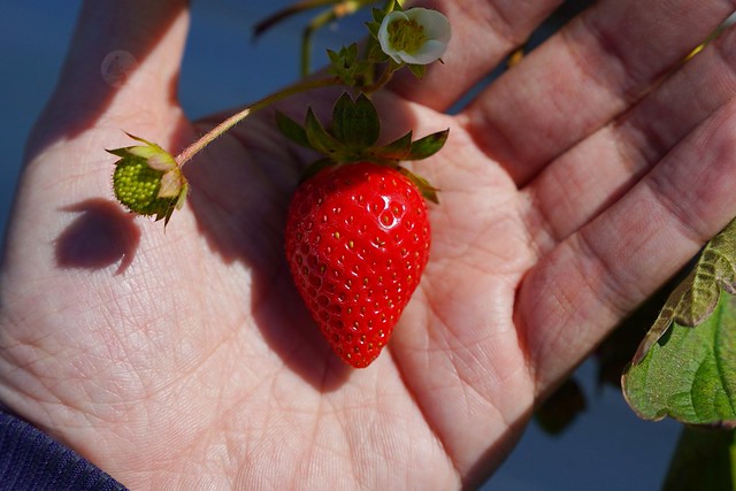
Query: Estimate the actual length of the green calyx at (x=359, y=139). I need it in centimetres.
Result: 3.4 cm.
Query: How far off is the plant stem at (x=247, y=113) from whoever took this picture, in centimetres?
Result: 27.0 cm.
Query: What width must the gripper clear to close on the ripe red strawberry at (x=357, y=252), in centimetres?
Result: 3.0 cm.
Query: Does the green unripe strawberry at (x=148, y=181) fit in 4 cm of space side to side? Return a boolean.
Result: True
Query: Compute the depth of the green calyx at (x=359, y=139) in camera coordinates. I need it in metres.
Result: 0.280 m.
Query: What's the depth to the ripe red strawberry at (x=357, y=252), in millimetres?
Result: 277 mm.
